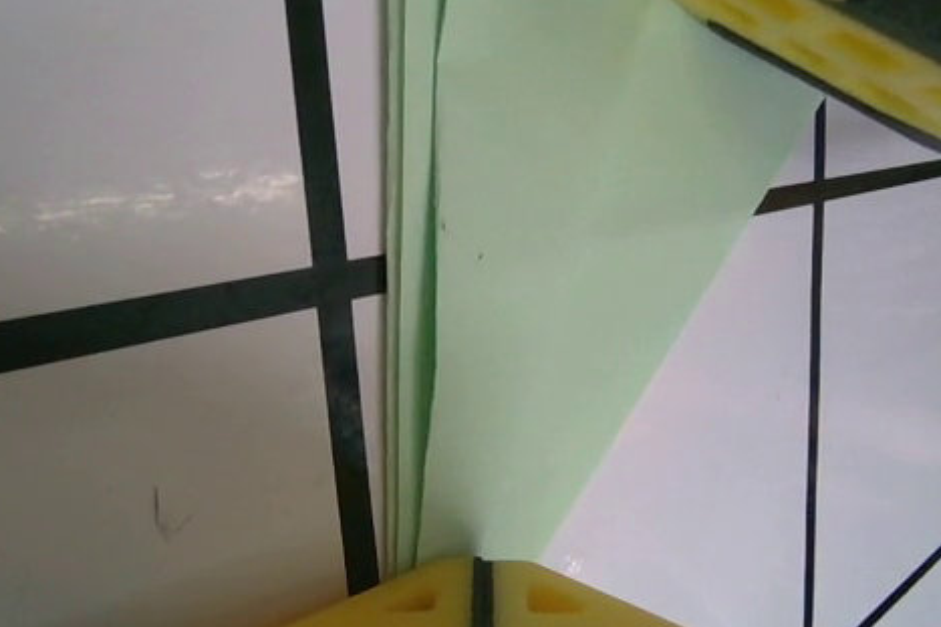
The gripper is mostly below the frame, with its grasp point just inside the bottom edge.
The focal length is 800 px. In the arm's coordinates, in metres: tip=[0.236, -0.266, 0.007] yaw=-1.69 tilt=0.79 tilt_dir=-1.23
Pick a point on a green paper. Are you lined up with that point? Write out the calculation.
Green paper: pixel (609, 142)
Where the gripper would land if lowered vertically: (465, 590)
Gap right in the picture ≈ 0.023 m
Gap up in the picture ≈ 0.054 m
Picture right, in the arm's axes = (cos(yaw), sin(yaw)) = (cos(-1.69), sin(-1.69)) = (-0.119, -0.993)
Picture up, in the arm's axes = (-sin(yaw), cos(yaw)) = (0.993, -0.119)
Move = gap right * picture right + gap up * picture up = 0.023 * (-0.119, -0.993) + 0.054 * (0.993, -0.119) = (0.051, -0.029) m
Target = tip + move = (0.236, -0.266) + (0.051, -0.029) = (0.287, -0.295) m
Length of the move = sqrt(0.051^2 + (-0.029)^2) = 0.059 m
Lined up (within 0.02 m)? 0.059 >= 0.02, so no
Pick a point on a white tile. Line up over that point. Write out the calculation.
White tile: pixel (63, 101)
Where the gripper would land if lowered vertically: (465, 590)
Gap right in the picture ≈ -0.042 m
Gap up in the picture ≈ 0.054 m
Picture right, in the arm's axes = (cos(yaw), sin(yaw)) = (cos(-1.69), sin(-1.69)) = (-0.119, -0.993)
Picture up, in the arm's axes = (-sin(yaw), cos(yaw)) = (0.993, -0.119)
Move = gap right * picture right + gap up * picture up = -0.042 * (-0.119, -0.993) + 0.054 * (0.993, -0.119) = (0.059, 0.035) m
Target = tip + move = (0.236, -0.266) + (0.059, 0.035) = (0.295, -0.231) m
Length of the move = sqrt(0.059^2 + 0.035^2) = 0.069 m
Lined up to begin with (within 0.02 m)? 0.069 >= 0.02, so no
